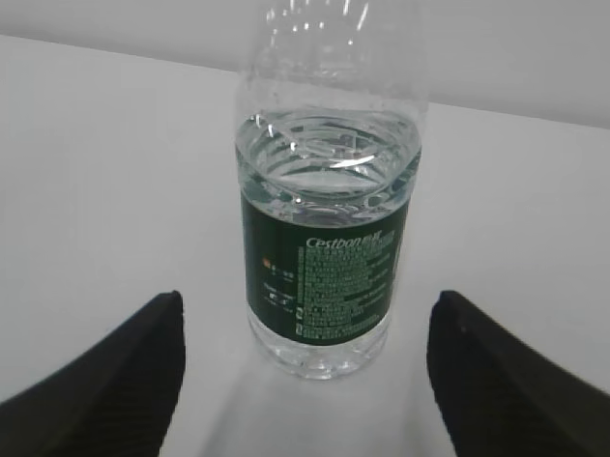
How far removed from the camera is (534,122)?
37.4 centimetres

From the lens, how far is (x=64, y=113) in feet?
1.216

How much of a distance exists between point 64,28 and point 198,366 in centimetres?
46.7

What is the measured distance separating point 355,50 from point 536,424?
0.397 meters

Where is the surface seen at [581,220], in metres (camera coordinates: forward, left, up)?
(0.276, -0.160, 0.005)

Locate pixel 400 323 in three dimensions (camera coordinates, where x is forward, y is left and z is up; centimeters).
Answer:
(21.5, -4.3, -4.2)

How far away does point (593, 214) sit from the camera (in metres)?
0.281

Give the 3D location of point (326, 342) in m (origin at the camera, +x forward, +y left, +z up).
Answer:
(0.172, -0.008, -0.041)

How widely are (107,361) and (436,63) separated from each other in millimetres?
388

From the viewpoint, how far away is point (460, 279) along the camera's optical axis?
0.237m

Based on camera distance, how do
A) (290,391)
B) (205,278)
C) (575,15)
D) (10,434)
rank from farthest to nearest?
(575,15) → (205,278) → (290,391) → (10,434)

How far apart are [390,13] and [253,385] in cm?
32.8

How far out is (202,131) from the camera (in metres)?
0.353

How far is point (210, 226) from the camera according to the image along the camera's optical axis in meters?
0.265

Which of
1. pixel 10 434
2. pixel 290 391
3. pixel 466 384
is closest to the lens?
pixel 10 434

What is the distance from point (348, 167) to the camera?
0.136 metres

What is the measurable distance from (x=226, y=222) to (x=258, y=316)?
0.323 ft

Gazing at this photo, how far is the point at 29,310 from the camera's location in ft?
0.708

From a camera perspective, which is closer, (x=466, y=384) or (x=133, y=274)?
(x=466, y=384)

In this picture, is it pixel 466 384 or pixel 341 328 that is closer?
pixel 466 384

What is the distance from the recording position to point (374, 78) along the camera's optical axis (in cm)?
43.1

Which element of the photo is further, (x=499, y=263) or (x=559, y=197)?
(x=559, y=197)

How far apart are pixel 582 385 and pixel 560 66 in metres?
0.371
